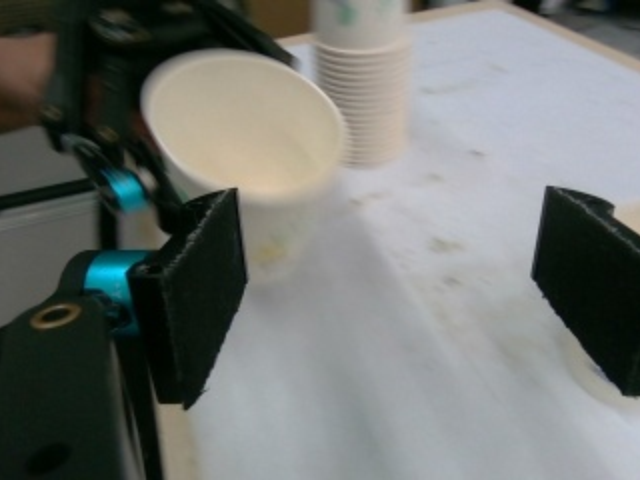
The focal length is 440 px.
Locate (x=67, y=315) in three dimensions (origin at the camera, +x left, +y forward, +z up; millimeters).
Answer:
(40, 73, -12)

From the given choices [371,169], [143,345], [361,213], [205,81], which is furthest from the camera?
[371,169]

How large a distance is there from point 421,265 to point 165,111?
174 mm

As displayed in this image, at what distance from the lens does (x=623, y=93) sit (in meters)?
0.411

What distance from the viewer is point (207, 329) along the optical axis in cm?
8.9

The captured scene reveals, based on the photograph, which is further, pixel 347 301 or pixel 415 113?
pixel 415 113

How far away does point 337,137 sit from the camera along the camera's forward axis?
0.603ft

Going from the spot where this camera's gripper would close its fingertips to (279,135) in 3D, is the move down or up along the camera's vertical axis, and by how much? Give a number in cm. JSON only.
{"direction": "up", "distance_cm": 5.2}

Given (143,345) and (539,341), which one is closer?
(143,345)

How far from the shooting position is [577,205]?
9.3cm

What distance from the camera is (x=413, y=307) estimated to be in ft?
0.828

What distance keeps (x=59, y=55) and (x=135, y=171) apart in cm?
6.0

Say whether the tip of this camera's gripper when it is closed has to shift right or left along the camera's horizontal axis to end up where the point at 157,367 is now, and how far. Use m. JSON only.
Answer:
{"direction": "left", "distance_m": 0.046}

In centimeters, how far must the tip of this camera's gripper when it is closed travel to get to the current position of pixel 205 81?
11.9

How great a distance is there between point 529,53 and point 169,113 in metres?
0.478

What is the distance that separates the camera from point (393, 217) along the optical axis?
12.20 inches

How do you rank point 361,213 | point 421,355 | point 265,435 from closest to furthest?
point 265,435 < point 421,355 < point 361,213

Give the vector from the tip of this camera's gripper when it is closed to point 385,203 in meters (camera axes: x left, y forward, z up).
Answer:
(-0.031, 0.210, 0.034)

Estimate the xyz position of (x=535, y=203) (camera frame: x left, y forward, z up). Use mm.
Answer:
(-158, 307, 27)

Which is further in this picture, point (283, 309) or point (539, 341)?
point (283, 309)

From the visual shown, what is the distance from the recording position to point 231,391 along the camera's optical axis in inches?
8.95

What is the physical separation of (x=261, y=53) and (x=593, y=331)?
0.192 metres

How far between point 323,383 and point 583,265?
0.161 m

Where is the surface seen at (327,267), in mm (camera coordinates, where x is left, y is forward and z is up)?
(-5, 281, -17)

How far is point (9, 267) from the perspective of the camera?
127.8 centimetres

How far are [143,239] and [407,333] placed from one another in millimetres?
200

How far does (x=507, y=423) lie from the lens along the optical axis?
0.199 meters
